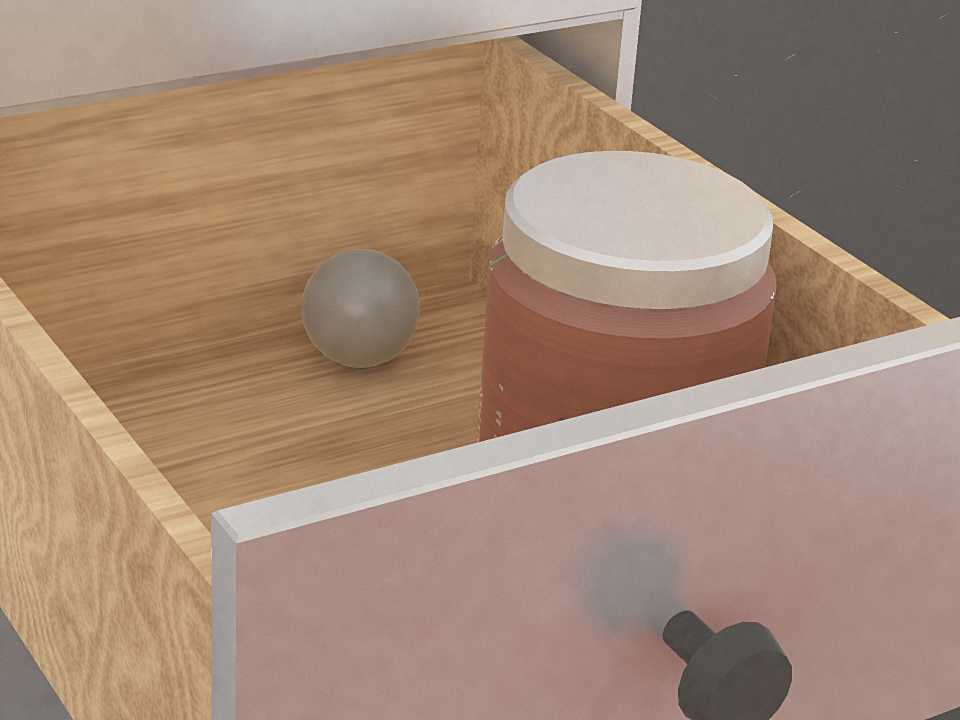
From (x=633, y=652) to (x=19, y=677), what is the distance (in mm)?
247

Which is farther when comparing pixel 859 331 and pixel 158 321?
pixel 158 321

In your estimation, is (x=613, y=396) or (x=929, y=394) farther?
(x=613, y=396)

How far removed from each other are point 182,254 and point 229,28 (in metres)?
0.132

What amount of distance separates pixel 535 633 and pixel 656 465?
4.7 cm

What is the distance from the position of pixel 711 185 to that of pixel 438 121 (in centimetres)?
17.6

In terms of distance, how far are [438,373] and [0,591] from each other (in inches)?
7.26

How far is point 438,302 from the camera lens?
77.4cm

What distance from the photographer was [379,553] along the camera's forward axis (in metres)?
0.451

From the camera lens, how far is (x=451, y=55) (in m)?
0.742

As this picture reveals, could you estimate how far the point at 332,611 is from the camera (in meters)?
0.452

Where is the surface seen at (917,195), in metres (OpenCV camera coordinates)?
(0.247, -0.093, 1.217)

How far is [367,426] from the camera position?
69.7 cm

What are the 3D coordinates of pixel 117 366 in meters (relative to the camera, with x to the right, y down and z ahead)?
(-0.121, 0.002, 0.721)

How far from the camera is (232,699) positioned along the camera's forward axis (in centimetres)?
45.0

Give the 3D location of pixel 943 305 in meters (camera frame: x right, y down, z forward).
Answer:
(0.237, -0.028, 1.101)

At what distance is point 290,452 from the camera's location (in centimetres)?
68.0

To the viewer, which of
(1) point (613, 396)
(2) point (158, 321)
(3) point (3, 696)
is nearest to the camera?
(1) point (613, 396)

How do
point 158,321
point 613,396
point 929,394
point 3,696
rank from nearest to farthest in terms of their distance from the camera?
point 929,394 → point 613,396 → point 3,696 → point 158,321

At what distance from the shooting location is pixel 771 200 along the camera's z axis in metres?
1.200

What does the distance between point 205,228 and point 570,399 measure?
19.5 centimetres

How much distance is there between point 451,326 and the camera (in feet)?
2.490

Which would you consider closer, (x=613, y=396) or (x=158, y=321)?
(x=613, y=396)
